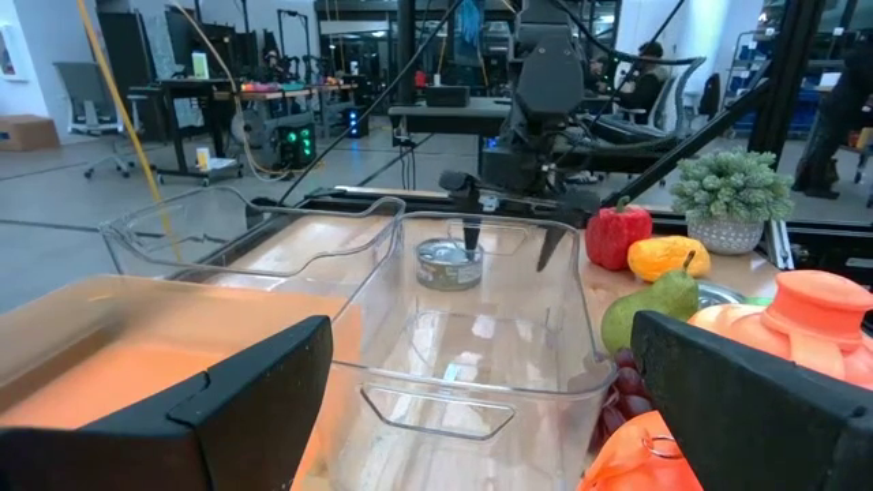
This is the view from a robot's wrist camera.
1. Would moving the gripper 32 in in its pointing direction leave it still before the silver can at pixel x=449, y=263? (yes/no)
No.
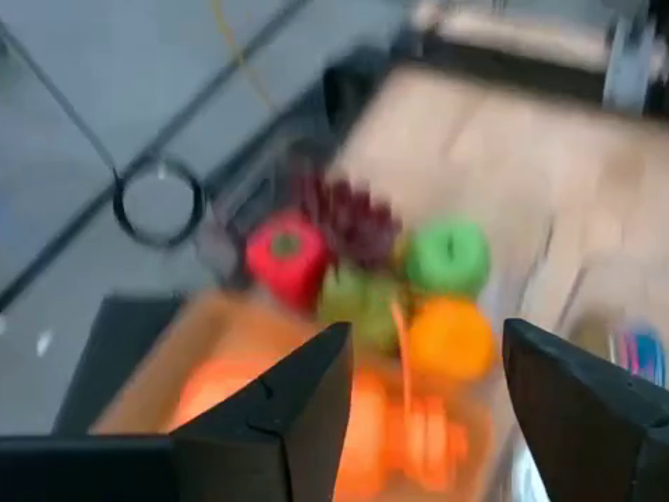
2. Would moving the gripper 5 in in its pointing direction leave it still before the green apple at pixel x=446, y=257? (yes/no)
Yes.
